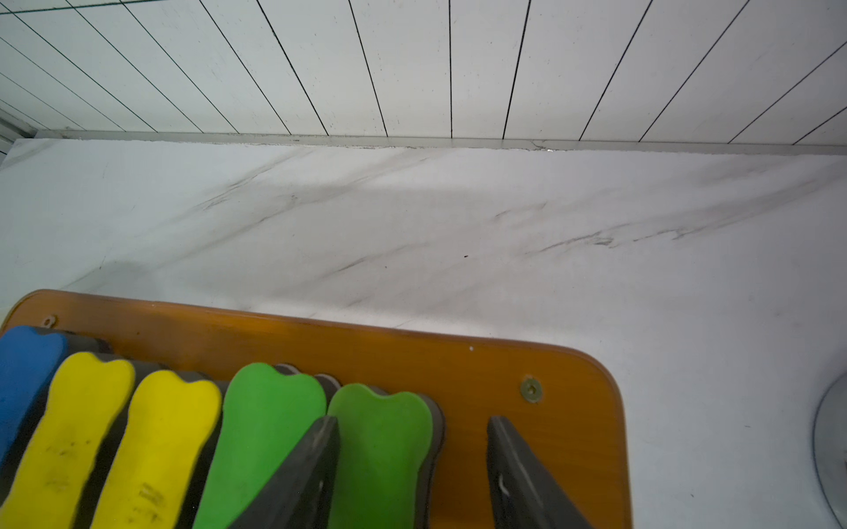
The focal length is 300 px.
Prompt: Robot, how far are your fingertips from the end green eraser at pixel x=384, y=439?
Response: roughly 1.0 centimetres

